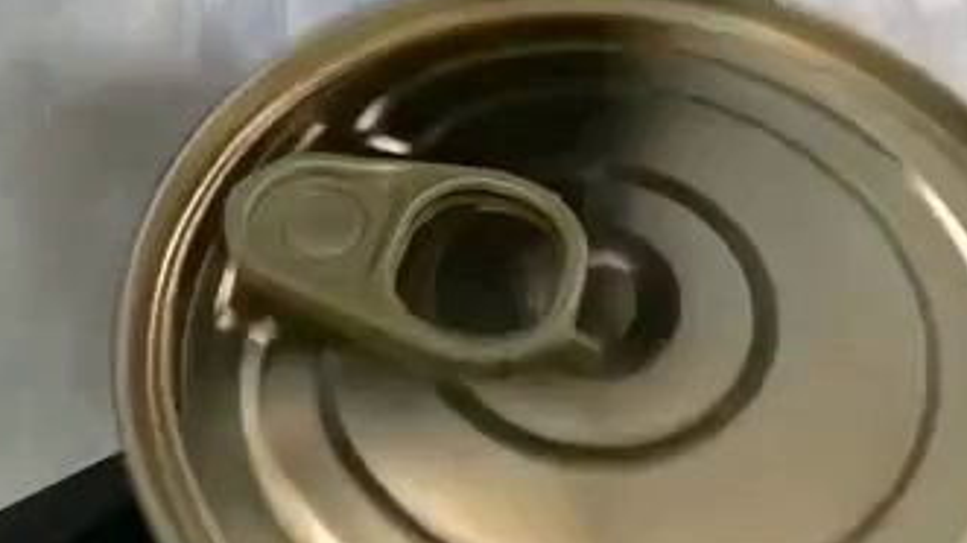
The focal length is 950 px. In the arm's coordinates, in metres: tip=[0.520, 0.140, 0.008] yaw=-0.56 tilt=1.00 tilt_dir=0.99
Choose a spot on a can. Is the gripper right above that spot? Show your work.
Can: pixel (617, 366)
Spot straight below the gripper: (612, 462)
Gap right in the image ≈ -0.002 m
Gap up in the image ≈ -0.004 m
Image right, in the arm's axes = (cos(yaw), sin(yaw)) = (cos(-0.56), sin(-0.56)) = (0.847, -0.531)
Image up, in the arm's axes = (-sin(yaw), cos(yaw)) = (0.531, 0.847)
Move = gap right × image right + gap up × image up = -0.002 × (0.847, -0.531) + (-0.004) × (0.531, 0.847) = (-0.004, -0.002) m
New position = tip + move = (0.520, 0.140) + (-0.004, -0.002) = (0.516, 0.138) m
Distance to move = √((-0.004)² + (-0.002)²) = 0.004 m
Lined up (within 0.02 m)? 0.004 < 0.02, so yes
